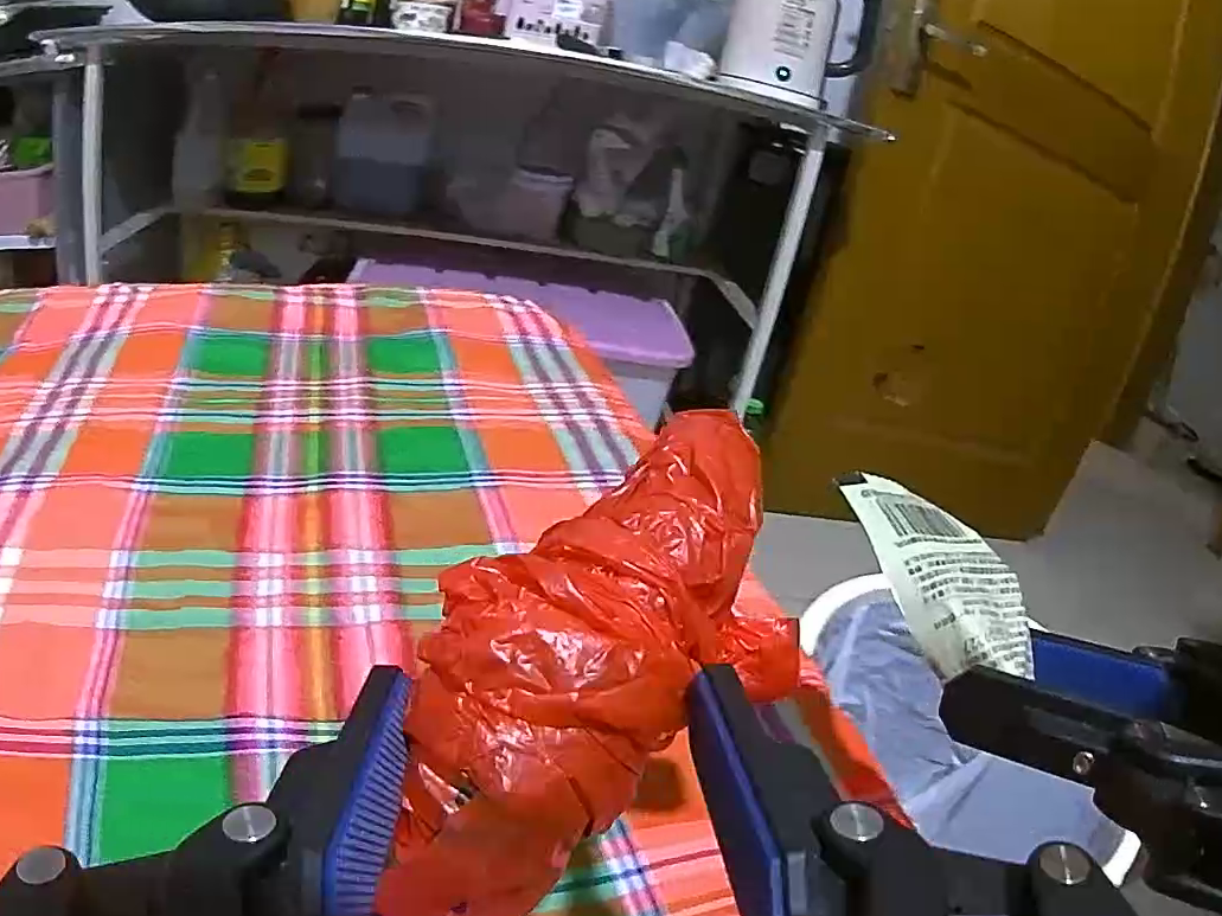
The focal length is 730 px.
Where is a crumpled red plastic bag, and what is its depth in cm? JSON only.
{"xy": [589, 648], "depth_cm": 11.1}
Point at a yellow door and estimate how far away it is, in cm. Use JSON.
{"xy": [1040, 139], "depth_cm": 94.5}
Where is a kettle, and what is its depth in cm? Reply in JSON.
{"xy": [791, 20], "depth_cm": 76.0}
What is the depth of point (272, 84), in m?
1.020
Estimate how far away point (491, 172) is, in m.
1.163
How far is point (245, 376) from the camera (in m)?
0.395
